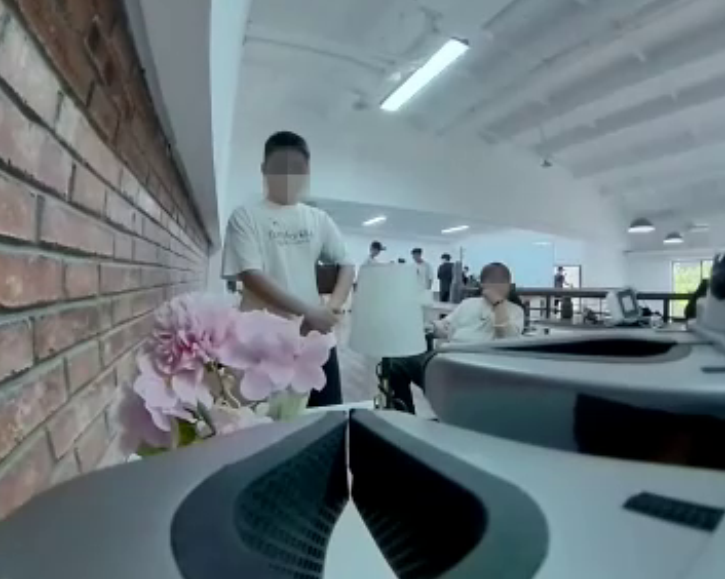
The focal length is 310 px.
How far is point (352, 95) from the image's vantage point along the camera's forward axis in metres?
2.724

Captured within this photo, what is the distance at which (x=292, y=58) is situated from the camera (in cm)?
202.3

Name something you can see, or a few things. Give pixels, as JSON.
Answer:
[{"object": "flowers", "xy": [218, 354]}]

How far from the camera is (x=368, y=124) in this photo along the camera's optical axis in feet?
11.191

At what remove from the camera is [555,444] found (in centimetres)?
7.3

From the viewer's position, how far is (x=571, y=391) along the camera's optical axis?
0.225 ft

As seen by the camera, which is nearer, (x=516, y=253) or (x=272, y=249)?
(x=272, y=249)

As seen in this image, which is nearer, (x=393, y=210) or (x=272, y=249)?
(x=272, y=249)

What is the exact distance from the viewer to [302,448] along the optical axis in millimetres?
84

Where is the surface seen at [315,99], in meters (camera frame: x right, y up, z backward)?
(-0.470, 1.931, -2.791)

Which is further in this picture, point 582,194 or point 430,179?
point 582,194

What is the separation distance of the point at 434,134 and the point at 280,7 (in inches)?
100.64

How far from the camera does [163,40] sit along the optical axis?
1.006 feet

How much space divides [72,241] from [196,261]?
1498 millimetres

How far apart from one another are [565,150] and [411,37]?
3305 millimetres

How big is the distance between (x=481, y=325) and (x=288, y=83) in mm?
2686

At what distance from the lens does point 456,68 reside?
8.771 feet

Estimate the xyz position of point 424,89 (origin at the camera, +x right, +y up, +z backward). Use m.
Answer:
(0.707, 2.226, -3.030)
